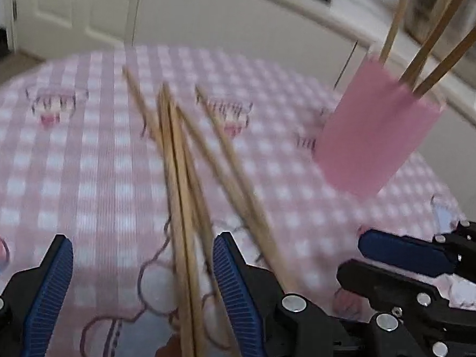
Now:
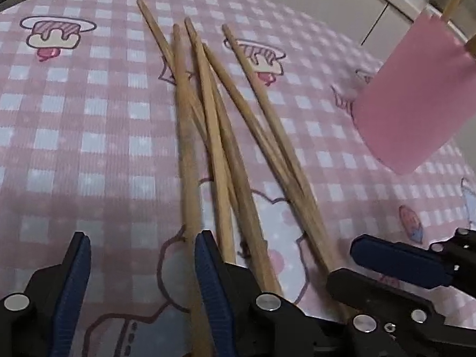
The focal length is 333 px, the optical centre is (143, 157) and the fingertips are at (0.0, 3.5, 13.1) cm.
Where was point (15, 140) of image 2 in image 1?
[27, 189]
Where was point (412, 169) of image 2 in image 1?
[374, 192]
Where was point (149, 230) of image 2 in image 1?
[130, 254]
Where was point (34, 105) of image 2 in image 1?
[41, 162]
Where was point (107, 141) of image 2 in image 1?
[98, 188]
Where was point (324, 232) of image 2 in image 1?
[278, 253]
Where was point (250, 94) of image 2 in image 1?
[216, 144]
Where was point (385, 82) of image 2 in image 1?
[337, 120]
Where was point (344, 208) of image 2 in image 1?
[300, 232]
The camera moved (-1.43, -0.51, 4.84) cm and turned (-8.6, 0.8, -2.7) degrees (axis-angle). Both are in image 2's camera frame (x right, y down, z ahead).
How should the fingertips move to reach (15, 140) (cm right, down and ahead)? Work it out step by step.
Match in image 1: (27, 189)
Lens distortion: small
Without the rotation = (27, 189) rotated by (8.6, -0.8, 2.7) degrees = (22, 133)
Disparity in x = 22 - 15 = 7 px, too small to triangulate
Estimated depth: about 15.9 cm
Right of the camera: about -6.4 cm
Down from the camera: about -0.9 cm
From the fingertips = (right, down, depth) - fingertips = (-6.4, -0.9, 15.9) - (0.0, 3.5, 13.1) = (-6.4, -4.4, 2.8) cm
Between the fingers? no
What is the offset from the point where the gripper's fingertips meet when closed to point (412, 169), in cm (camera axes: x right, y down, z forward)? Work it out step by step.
Match in image 1: (374, 192)
Lens distortion: too large to triangulate
Estimated depth: about 19.7 cm
Right of the camera: about 21.1 cm
Down from the camera: about 1.0 cm
From the fingertips = (right, down, depth) - fingertips = (21.1, 1.0, 19.7) - (0.0, 3.5, 13.1) = (21.1, -2.5, 6.6) cm
Between the fingers? no
